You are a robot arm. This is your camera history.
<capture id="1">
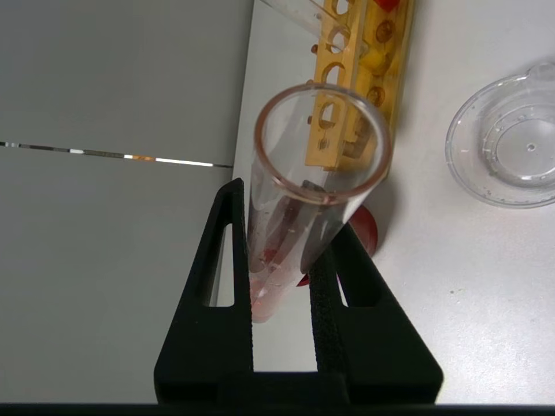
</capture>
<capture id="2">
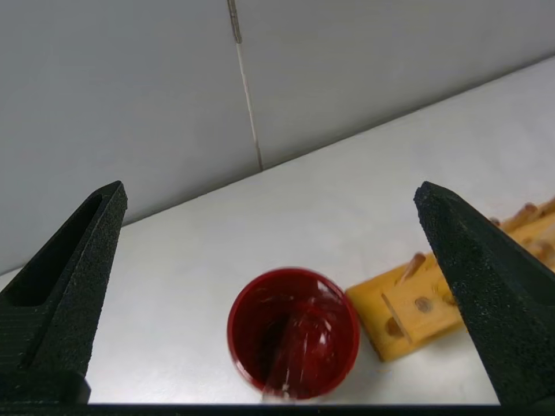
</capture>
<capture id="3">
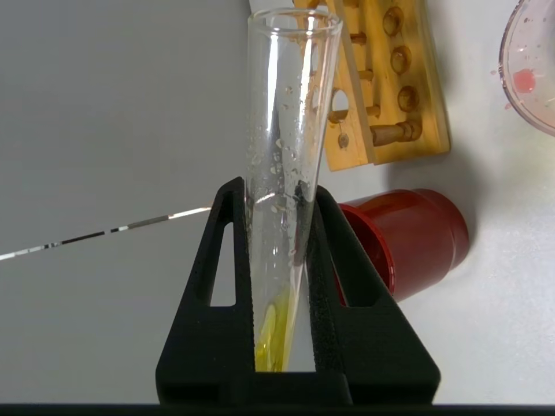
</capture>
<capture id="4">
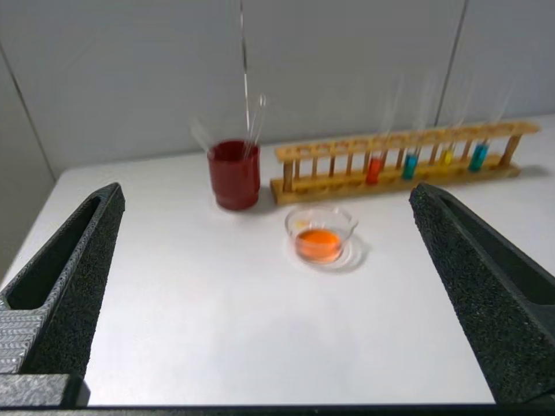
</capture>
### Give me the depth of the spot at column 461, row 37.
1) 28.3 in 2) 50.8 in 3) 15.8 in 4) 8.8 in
1

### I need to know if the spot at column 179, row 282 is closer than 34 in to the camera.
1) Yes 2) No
1

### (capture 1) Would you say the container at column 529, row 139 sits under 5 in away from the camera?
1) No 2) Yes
1

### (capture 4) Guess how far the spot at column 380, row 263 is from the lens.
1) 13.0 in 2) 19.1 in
2

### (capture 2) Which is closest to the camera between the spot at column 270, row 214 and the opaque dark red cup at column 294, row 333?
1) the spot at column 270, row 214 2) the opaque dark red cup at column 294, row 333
2

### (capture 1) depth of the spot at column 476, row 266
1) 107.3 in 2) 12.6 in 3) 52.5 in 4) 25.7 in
2

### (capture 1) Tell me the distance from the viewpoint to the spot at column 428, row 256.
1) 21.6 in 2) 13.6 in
2

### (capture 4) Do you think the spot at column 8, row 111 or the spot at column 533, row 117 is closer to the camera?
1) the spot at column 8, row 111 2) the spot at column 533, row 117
1

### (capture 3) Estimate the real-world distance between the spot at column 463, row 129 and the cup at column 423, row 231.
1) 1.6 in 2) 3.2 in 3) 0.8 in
2

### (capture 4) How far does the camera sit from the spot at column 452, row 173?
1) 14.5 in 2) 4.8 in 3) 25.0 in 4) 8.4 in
3

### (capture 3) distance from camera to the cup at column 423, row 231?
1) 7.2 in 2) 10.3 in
2

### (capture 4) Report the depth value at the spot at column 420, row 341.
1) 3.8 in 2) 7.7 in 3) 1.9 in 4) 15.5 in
4

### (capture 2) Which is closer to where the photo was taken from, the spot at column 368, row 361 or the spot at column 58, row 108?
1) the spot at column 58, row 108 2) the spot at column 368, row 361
1

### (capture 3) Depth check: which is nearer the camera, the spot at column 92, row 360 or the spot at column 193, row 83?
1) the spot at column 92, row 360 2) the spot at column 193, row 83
1

